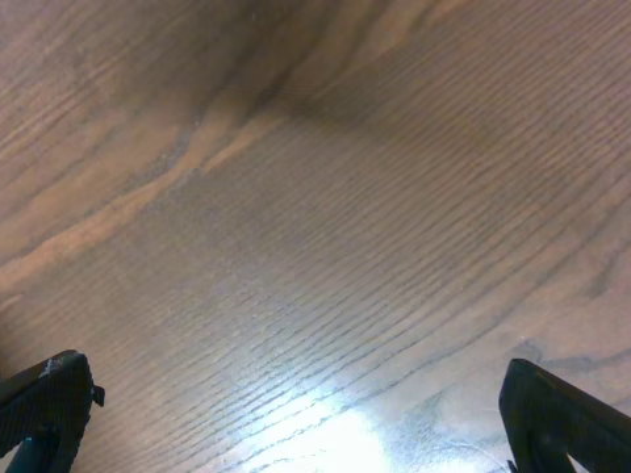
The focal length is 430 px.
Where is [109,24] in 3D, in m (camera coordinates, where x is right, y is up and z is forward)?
(-0.122, 0.126, 0.243)

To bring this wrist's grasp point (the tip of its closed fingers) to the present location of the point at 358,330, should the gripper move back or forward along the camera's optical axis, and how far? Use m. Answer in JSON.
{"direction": "forward", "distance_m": 0.154}

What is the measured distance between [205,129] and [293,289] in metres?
0.106

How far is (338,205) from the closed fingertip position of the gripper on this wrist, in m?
0.160

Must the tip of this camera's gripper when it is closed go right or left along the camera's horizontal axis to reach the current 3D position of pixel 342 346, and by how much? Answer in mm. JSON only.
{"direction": "right", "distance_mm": 21}

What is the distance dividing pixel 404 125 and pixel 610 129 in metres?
0.111

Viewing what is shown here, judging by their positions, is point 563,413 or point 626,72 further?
point 626,72

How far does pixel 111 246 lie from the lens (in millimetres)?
249

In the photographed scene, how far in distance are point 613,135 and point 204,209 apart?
0.756 ft

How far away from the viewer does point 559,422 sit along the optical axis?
0.076 m

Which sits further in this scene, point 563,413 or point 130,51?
point 130,51

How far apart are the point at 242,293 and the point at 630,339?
0.717ft

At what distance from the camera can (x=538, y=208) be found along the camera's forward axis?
24.2 centimetres

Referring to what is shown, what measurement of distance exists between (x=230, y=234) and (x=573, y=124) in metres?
0.200

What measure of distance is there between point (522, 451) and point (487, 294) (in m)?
0.167

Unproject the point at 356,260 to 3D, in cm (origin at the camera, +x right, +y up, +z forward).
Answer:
(2.3, -1.4, 24.6)

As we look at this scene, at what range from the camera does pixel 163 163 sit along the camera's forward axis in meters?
0.246

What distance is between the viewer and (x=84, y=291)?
0.824ft

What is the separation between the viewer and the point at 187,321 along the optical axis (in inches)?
9.86

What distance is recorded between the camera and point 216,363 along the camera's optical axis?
9.90 inches

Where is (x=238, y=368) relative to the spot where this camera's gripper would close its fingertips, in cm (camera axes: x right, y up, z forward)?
(-4.0, -4.4, 15.7)

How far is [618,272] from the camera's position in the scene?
24.3 cm

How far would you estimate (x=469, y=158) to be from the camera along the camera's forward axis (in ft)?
0.794

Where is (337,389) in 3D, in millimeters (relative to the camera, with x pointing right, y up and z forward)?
(12, -90, 251)

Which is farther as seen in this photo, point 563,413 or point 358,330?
point 358,330
